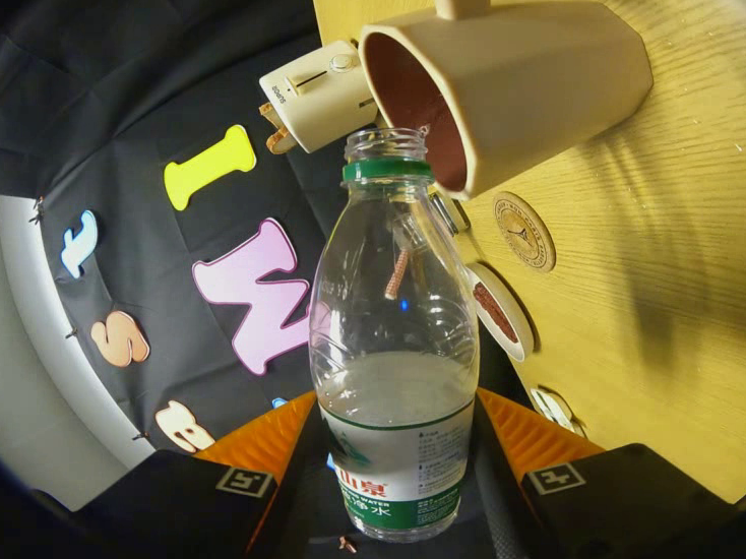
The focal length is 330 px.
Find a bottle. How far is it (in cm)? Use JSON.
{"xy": [391, 313], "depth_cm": 9.8}
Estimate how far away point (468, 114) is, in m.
0.084
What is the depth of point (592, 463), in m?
0.064
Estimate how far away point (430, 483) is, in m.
0.098
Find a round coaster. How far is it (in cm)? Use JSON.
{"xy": [527, 237], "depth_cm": 32.7}
